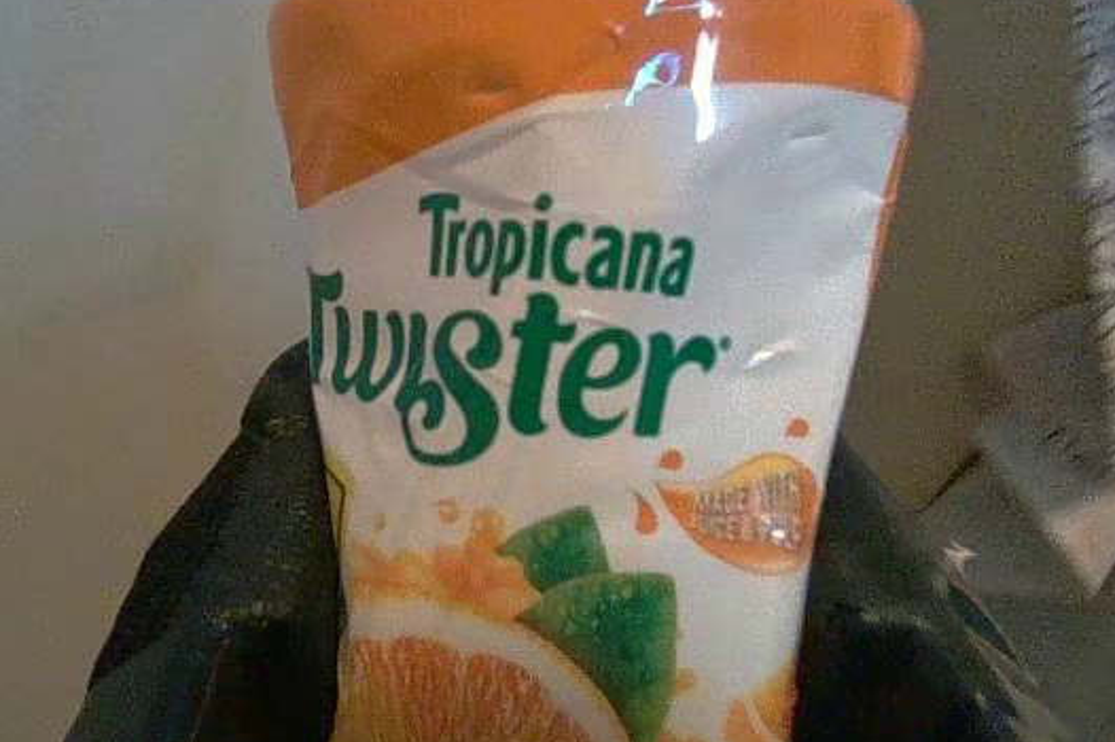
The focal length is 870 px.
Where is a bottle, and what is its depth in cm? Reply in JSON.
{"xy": [596, 45], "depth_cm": 5.8}
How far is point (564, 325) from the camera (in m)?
0.061
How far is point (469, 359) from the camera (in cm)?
6.3
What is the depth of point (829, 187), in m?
0.062
